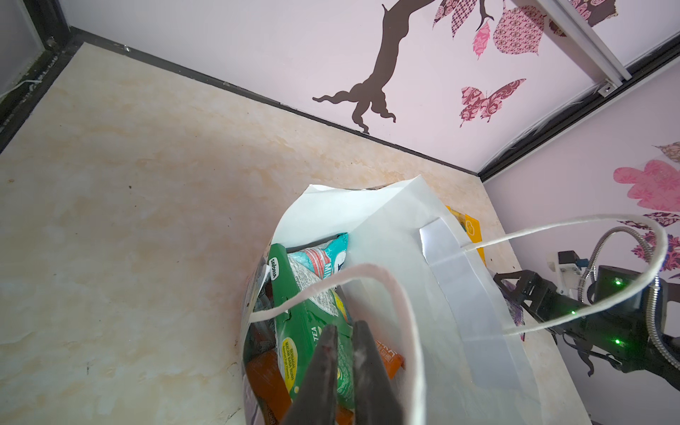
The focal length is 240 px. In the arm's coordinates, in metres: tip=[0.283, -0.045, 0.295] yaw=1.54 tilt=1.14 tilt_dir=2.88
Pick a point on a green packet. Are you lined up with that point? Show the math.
Green packet: pixel (301, 323)
Spot straight below the gripper: (243, 372)
Offset right in the picture: about 0.014 m
Offset up in the picture: about 0.023 m
Picture right, in the arm's axes = (cos(yaw), sin(yaw)) = (cos(1.54), sin(1.54)) = (0.031, 1.000)
Picture up, in the arm's axes = (-sin(yaw), cos(yaw)) = (-1.000, 0.031)
Move = offset right * picture right + offset up * picture up = 0.014 * (0.031, 1.000) + 0.023 * (-1.000, 0.031) = (-0.023, 0.015) m
Target = tip + move = (0.283, -0.045) + (-0.023, 0.015) = (0.260, -0.030) m
Distance to move = sqrt((-0.023)^2 + 0.015^2) = 0.027 m
Lined up (within 0.02 m)? 0.027 >= 0.02, so no
